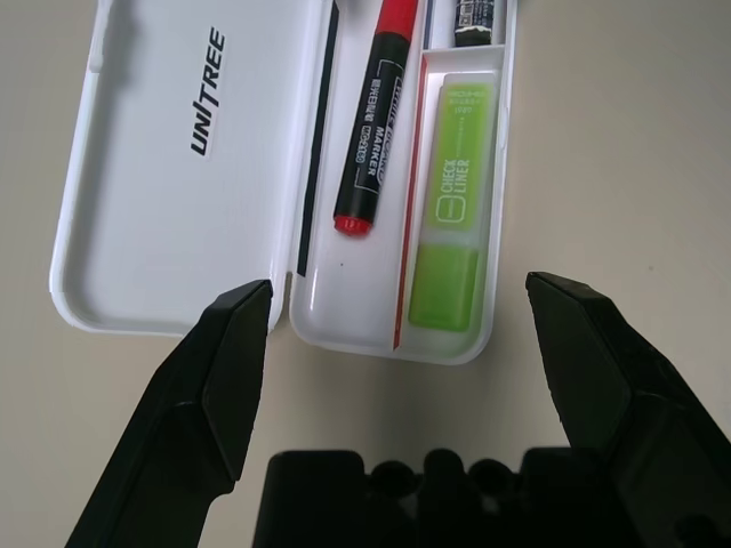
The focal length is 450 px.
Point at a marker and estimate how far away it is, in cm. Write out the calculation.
Pixel: (367, 162)
Endpoints: (357, 112), (394, 120)
Apparent span = √((394 − 357)² + (120 − 112)²) = 38 px
True span ≈ 1.7 cm
Distance = focal length × true span / apparent span = 450 × 1.7 / 38 = 20.1 cm
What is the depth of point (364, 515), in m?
0.058
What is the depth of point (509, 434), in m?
0.177
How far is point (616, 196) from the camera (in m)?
0.183
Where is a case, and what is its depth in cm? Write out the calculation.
Pixel: (171, 223)
Endpoints: (72, 148), (503, 184)
Apparent span = √((503 − 72)² + (184 − 148)²) = 433 px
True span ≈ 16.0 cm
Distance = focal length × true span / apparent span = 450 × 16.0 / 433 = 16.6 cm
